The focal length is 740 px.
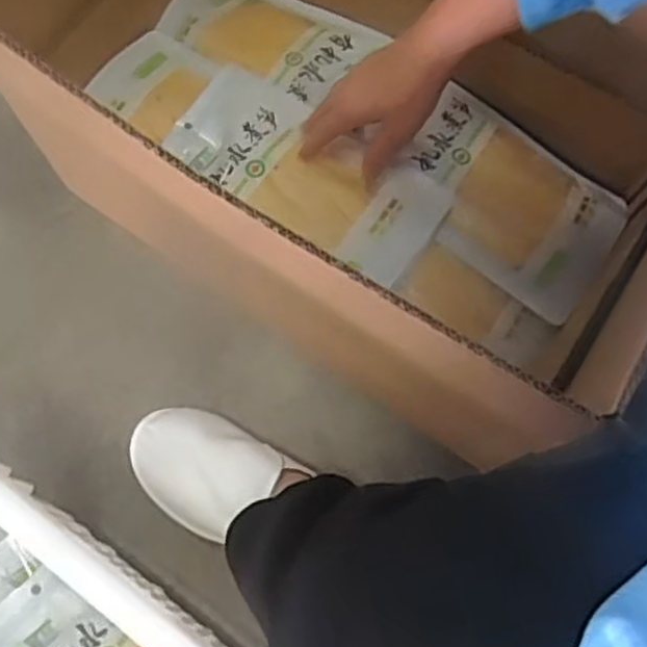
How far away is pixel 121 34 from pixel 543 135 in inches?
17.43

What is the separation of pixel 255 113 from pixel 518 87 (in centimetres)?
25.4

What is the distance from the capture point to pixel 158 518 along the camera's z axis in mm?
725

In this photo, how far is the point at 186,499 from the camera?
66.0cm

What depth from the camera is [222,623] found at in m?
0.668

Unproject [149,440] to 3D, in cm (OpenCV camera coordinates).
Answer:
(-16.0, 10.5, 68.7)

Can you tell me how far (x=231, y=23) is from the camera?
741 mm

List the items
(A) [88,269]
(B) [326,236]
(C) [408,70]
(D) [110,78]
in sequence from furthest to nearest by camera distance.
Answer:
1. (A) [88,269]
2. (D) [110,78]
3. (B) [326,236]
4. (C) [408,70]

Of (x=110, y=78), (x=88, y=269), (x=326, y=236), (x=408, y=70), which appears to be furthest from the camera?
(x=88, y=269)

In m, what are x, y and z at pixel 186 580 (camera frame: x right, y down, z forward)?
(-0.124, 0.228, 0.692)

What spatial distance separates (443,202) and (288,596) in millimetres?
402

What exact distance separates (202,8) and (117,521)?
524 mm

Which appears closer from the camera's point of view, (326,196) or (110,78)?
(326,196)

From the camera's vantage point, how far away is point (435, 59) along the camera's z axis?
0.512 metres

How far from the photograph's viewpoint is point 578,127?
721 millimetres

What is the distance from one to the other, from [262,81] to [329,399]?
0.315 m

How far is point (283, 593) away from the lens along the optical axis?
1.137ft

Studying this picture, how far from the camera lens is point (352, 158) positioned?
650 millimetres

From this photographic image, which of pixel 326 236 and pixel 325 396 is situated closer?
pixel 326 236

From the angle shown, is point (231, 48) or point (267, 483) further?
point (231, 48)

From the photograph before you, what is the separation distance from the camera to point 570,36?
1.825 feet

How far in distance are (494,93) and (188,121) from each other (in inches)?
11.62

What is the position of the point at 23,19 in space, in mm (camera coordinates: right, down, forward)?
(-274, -277, 632)
